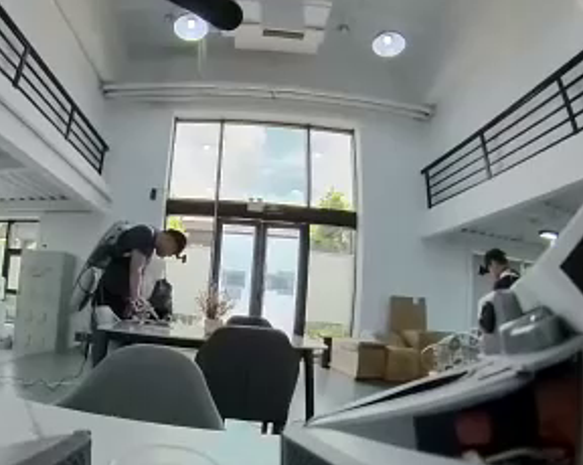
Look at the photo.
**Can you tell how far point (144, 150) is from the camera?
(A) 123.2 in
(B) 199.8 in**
(B) 199.8 in

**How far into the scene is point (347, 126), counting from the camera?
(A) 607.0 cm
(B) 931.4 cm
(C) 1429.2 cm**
(A) 607.0 cm

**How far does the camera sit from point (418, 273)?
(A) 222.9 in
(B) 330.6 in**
(A) 222.9 in

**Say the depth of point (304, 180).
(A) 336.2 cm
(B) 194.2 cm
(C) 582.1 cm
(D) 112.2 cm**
(C) 582.1 cm

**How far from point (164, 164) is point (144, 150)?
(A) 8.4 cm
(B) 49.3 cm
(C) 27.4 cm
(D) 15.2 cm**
(B) 49.3 cm

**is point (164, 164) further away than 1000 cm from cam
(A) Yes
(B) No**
(B) No

